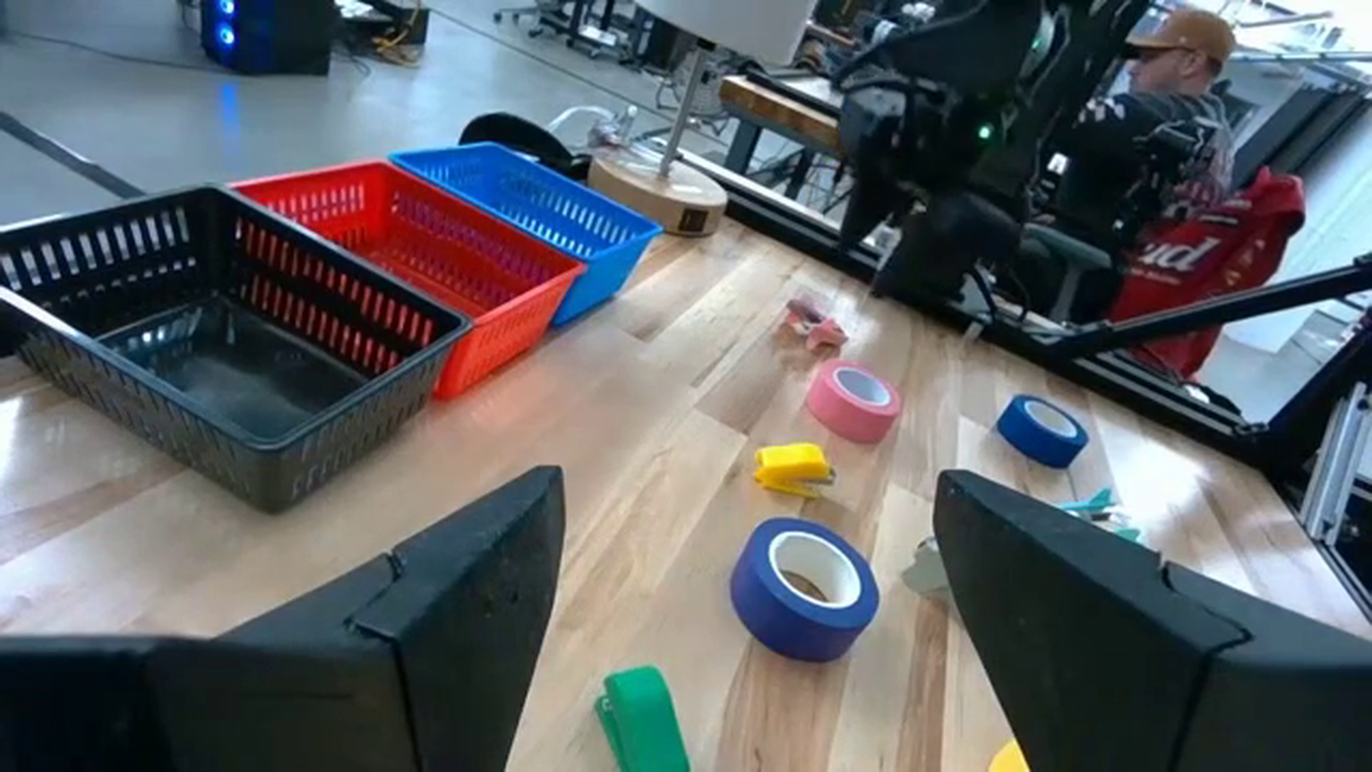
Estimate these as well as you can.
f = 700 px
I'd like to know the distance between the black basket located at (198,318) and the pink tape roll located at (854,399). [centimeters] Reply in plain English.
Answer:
Straight-line distance, the black basket located at (198,318) to the pink tape roll located at (854,399): 37.2 centimetres.
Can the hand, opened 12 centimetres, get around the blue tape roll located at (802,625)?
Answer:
Yes.
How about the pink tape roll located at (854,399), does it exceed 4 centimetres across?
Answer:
Yes.
